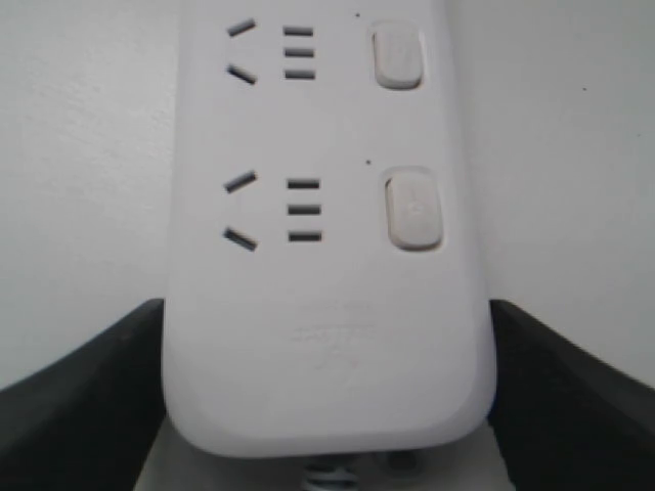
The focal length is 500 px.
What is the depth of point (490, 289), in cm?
14.2
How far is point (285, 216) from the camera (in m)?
0.108
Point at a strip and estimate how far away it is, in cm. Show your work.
Location: (328, 307)
Endpoints: (172, 229), (475, 229)
Apparent size = 475 − 172 = 303 px
True size ≈ 6.8 cm
Depth = focal length × true size / apparent size = 500 × 6.8 / 303 = 11.2 cm
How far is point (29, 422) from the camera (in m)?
0.070
